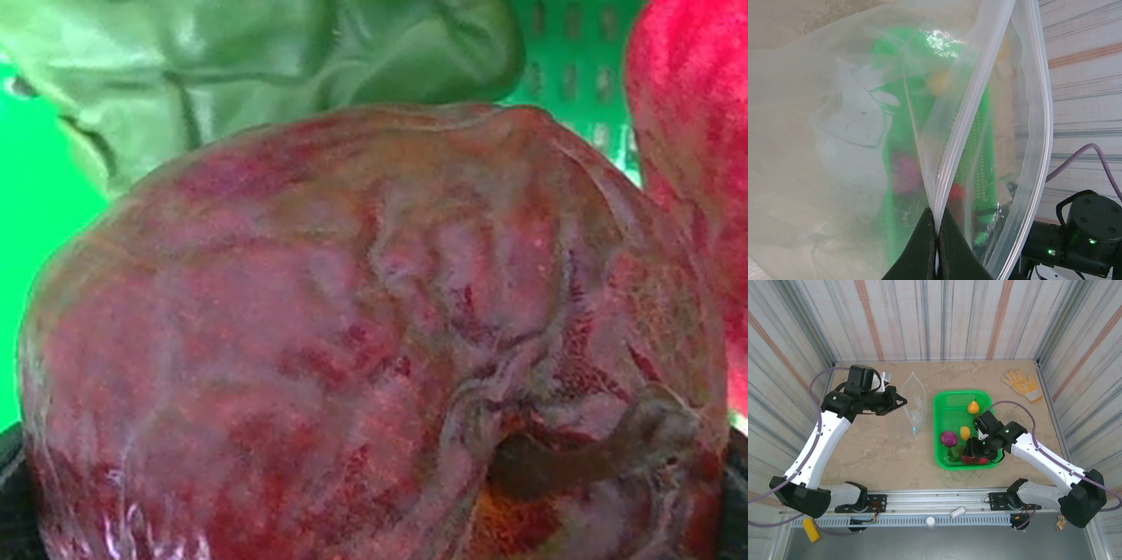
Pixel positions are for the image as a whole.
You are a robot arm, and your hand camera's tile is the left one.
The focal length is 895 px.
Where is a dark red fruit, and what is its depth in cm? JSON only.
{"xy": [363, 382], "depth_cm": 7.3}
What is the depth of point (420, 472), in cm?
7.2
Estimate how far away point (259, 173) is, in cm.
8.9
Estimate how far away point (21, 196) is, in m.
0.203
